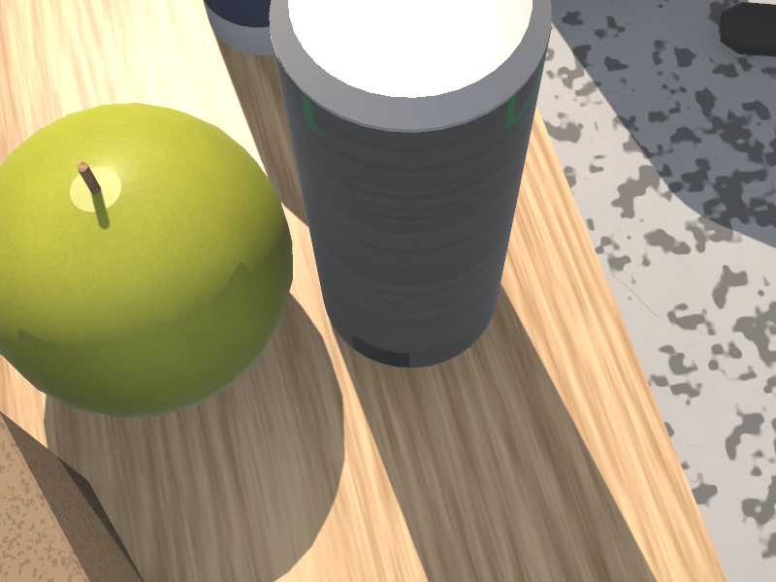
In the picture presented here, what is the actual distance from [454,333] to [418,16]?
0.111 m

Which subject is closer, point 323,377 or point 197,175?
point 197,175

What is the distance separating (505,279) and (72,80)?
16.3 centimetres

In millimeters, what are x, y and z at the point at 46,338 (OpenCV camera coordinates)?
(-80, 11, 235)

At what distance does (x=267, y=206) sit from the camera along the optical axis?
0.255 metres

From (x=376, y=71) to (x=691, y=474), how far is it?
0.539 ft

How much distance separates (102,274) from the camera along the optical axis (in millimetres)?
230

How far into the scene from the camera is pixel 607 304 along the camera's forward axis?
30.4cm

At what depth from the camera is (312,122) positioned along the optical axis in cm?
18.9

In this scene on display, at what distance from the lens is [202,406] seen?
0.293m

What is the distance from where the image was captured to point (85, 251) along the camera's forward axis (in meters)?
0.230

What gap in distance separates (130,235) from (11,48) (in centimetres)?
15.3

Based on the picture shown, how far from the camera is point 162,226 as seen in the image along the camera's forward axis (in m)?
0.233

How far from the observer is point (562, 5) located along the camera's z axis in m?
0.351

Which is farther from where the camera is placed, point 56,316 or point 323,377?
point 323,377

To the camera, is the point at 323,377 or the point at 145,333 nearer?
the point at 145,333

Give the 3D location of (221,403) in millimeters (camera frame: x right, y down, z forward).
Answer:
(-49, 33, 293)
